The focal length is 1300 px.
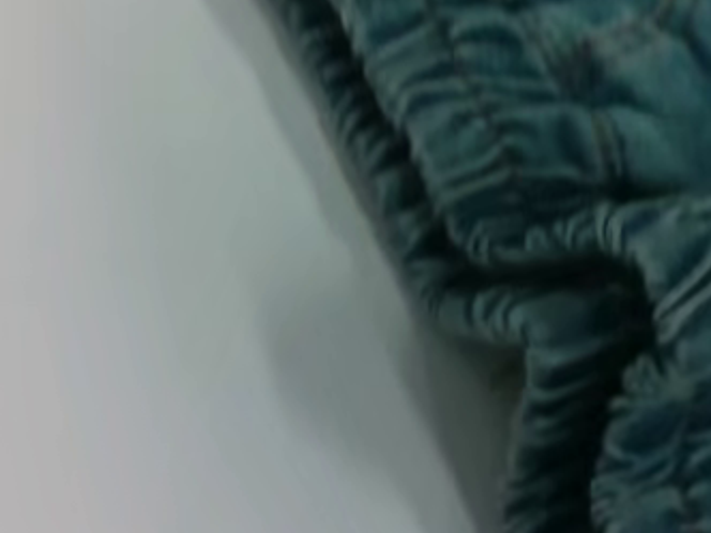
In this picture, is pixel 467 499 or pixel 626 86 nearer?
pixel 467 499

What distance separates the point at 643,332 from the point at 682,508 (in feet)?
0.103

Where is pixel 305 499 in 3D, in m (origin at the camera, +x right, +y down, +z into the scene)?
(-0.008, 0.038, 0.216)

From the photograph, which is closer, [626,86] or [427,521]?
[427,521]

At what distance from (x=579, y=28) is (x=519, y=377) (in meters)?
0.081

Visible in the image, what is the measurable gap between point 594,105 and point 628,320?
5.3 cm

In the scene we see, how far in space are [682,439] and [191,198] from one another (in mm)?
98

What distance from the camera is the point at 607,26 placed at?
0.282 m

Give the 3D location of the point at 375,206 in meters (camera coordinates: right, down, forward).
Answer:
(0.004, -0.011, 0.249)

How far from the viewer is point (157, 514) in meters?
0.206

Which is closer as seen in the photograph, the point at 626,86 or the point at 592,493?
the point at 592,493

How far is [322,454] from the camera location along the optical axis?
8.68 inches

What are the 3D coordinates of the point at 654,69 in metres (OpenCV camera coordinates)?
(0.065, -0.043, 0.280)

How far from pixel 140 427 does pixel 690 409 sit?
0.316 ft

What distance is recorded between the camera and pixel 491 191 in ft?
0.810

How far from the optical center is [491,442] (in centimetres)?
23.4

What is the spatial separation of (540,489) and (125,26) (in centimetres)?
11.4

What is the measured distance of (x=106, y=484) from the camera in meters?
0.205

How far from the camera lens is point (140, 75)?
0.796ft

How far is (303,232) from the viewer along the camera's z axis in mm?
240

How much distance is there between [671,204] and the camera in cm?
24.0
